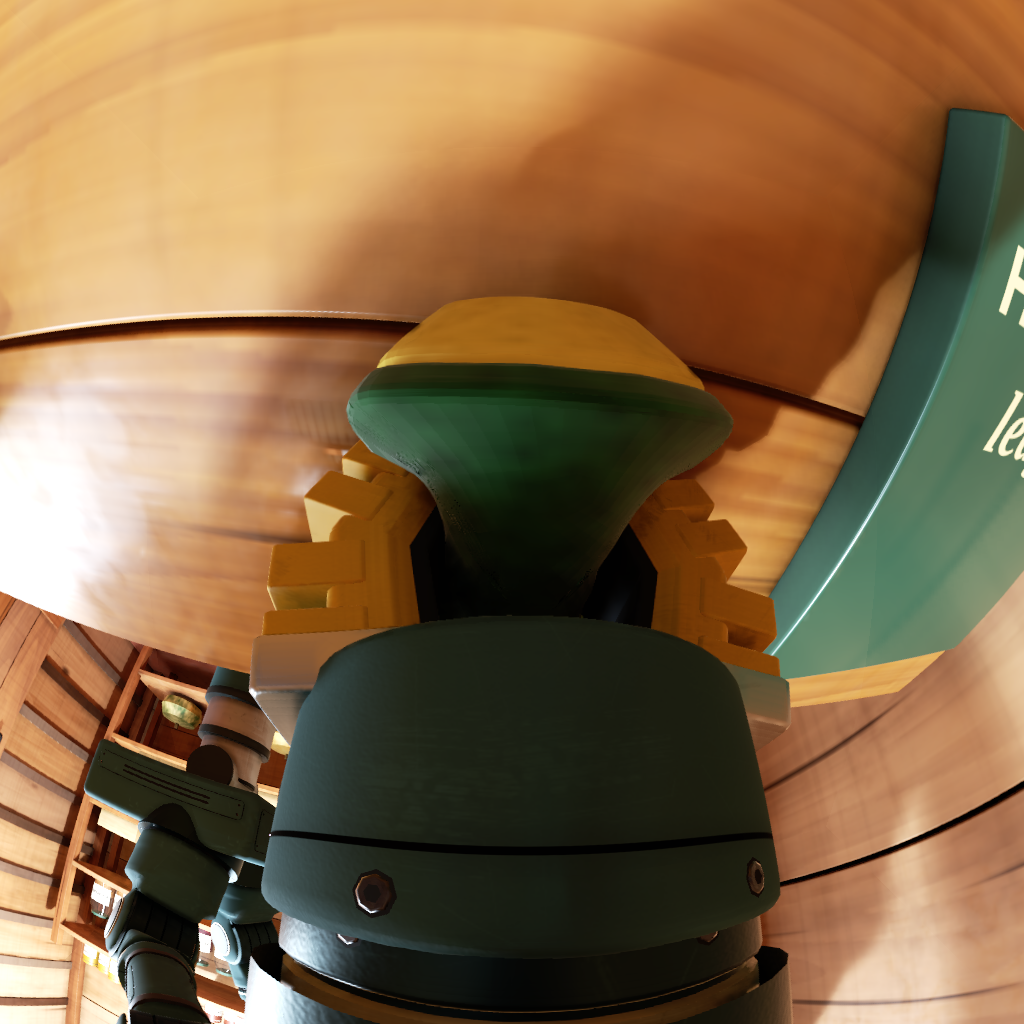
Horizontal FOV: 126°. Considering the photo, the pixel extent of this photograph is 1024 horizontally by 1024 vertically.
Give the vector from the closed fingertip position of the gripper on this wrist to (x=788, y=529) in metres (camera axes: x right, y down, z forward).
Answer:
(0.094, 0.012, 0.025)

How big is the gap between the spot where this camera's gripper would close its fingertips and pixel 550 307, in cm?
5.6

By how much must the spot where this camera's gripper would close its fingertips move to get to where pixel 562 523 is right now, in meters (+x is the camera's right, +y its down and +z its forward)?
(0.005, 0.008, -0.048)

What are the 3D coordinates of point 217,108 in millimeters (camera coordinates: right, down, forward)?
(-65, -90, 60)

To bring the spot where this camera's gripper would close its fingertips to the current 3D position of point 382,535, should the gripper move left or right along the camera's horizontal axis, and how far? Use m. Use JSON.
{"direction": "left", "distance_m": 0.024}

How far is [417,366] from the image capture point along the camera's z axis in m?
0.061

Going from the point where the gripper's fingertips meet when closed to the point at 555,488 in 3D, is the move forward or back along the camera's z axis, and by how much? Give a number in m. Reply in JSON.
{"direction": "back", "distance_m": 0.052}

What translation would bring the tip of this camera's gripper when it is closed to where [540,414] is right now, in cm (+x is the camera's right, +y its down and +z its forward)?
(0.1, -0.6, -6.1)

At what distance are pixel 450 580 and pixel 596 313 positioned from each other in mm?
56

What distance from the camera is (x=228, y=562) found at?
0.158 m

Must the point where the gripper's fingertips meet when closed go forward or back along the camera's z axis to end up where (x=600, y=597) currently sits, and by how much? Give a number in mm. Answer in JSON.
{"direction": "back", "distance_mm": 20}

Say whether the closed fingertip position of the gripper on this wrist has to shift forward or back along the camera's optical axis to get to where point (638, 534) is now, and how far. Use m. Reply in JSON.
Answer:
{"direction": "back", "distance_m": 0.030}

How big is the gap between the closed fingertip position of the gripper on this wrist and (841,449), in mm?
101

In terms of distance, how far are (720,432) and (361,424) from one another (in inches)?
2.32

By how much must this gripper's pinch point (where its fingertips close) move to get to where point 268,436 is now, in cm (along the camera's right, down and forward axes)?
(-7.3, -1.5, 0.2)

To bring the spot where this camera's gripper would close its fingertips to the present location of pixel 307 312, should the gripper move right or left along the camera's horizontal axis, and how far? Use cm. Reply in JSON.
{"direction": "left", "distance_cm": 5.2}

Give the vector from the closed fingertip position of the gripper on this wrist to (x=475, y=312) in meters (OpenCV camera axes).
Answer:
(-0.009, -0.025, -0.049)

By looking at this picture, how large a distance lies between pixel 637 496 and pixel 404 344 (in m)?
0.044

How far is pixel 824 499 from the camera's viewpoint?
5.25 inches

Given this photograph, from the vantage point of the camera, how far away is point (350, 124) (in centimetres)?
6.8
